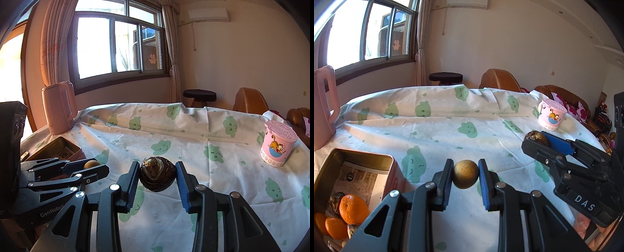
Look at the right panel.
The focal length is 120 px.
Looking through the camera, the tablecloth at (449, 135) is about 248 mm away.
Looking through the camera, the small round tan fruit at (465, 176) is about 98 mm away.
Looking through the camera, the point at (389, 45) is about 1047 mm away.
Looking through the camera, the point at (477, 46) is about 1834 mm away.
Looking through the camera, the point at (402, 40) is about 1348 mm away.
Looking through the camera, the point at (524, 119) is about 355 mm away.
